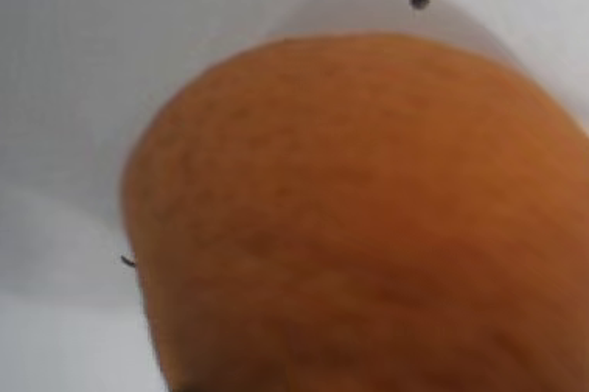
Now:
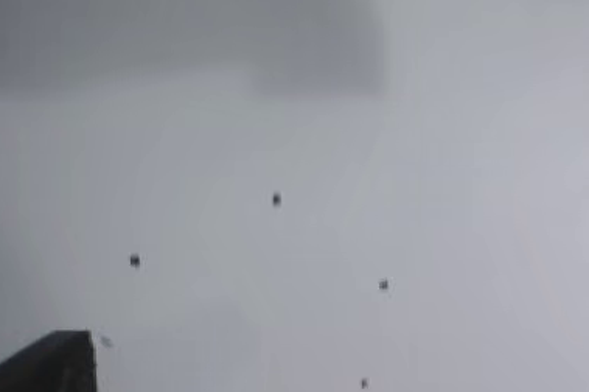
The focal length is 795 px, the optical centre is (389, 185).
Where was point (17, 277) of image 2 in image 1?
out of view
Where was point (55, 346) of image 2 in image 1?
on the gripper
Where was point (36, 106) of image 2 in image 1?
out of view
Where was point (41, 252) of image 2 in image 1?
out of view
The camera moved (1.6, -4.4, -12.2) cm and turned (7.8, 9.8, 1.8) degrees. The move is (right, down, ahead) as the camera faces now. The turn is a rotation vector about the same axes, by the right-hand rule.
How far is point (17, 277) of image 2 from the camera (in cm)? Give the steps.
In image 1: out of view, so can't triangulate
Depth by eye ≈ 24.6 cm
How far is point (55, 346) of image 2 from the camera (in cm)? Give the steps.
In image 1: it moves with the camera, so can't triangulate
Depth by eye ≈ 10.9 cm
